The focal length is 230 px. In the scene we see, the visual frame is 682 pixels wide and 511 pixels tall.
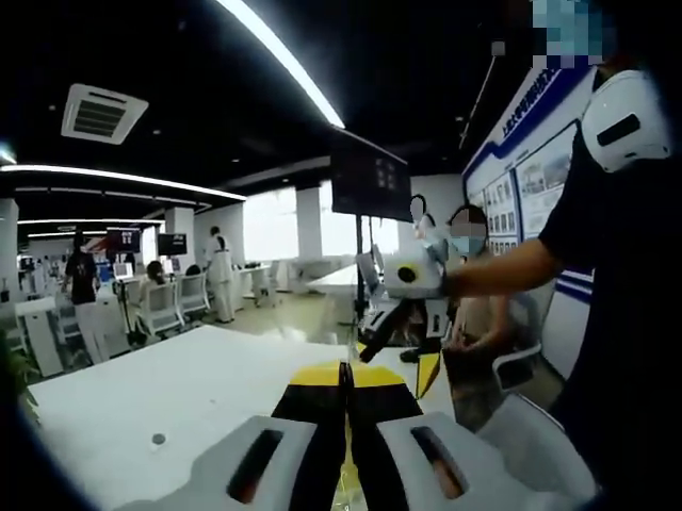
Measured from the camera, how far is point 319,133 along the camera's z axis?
3.222 metres

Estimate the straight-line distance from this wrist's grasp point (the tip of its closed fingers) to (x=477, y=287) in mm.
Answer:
311

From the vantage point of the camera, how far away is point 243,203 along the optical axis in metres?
5.566

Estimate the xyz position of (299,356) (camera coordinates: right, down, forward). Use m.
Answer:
(-0.162, 0.365, 0.750)

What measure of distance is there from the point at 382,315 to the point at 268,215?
222.55 inches

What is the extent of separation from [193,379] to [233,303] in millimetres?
3587

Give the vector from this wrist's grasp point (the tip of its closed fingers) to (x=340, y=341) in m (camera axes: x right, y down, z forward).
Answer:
(-0.049, 0.981, 2.453)

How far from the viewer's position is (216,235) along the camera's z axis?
324.2cm

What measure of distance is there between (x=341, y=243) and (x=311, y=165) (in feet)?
6.055

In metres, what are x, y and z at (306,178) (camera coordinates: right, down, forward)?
(-0.877, -1.760, 4.899)

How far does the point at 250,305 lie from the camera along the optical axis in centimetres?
435.7

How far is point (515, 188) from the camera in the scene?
1849 millimetres

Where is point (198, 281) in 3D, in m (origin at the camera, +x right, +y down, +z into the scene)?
(-1.990, 0.358, 2.599)

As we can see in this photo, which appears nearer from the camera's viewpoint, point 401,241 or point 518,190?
point 518,190

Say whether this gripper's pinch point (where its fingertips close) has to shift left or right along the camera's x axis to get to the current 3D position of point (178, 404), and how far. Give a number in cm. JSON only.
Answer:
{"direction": "left", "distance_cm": 44.5}

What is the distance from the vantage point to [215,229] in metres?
3.268

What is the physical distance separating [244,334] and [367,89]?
267.5 cm

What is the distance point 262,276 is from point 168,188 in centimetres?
335.7

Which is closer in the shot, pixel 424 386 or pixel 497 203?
pixel 424 386

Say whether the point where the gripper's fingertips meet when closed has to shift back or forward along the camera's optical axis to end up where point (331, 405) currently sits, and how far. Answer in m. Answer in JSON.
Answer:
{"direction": "back", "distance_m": 0.061}

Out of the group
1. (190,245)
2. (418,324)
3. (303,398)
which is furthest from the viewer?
(190,245)

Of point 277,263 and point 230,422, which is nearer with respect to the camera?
point 230,422

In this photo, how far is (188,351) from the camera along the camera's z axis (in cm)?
69.8

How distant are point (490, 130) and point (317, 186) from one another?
3.999 metres

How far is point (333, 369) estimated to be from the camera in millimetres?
89

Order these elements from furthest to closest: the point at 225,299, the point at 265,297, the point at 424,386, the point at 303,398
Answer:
the point at 265,297 → the point at 225,299 → the point at 424,386 → the point at 303,398

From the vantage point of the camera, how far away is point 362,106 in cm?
245.6
